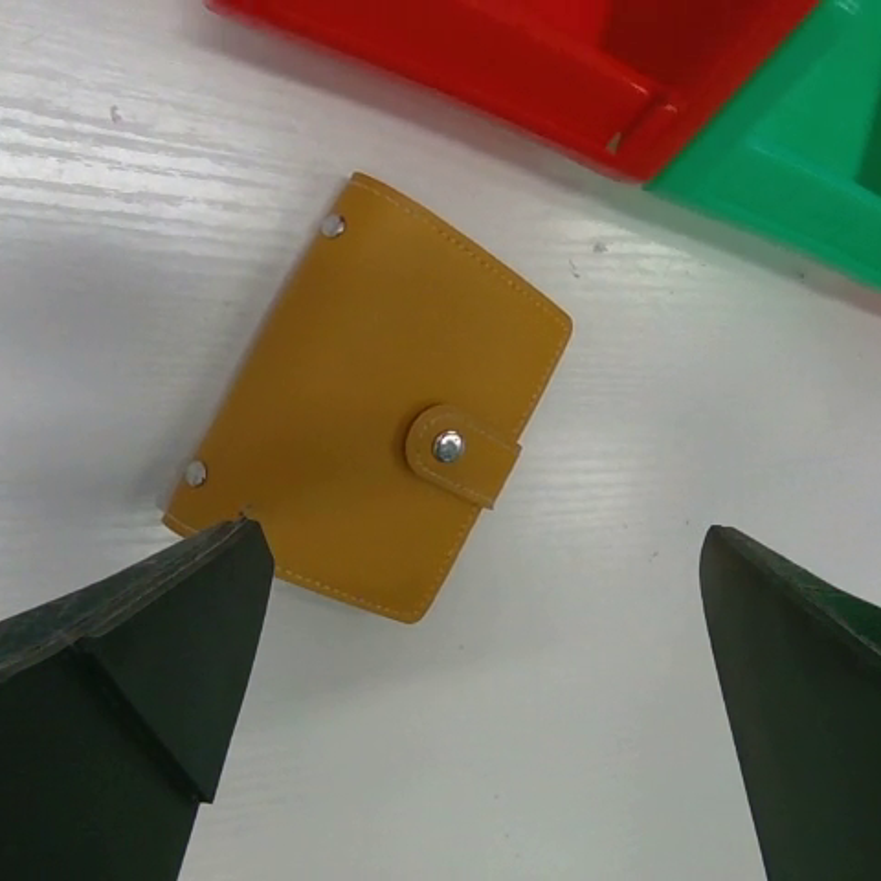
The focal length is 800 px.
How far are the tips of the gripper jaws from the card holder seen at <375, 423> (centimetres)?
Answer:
7.6
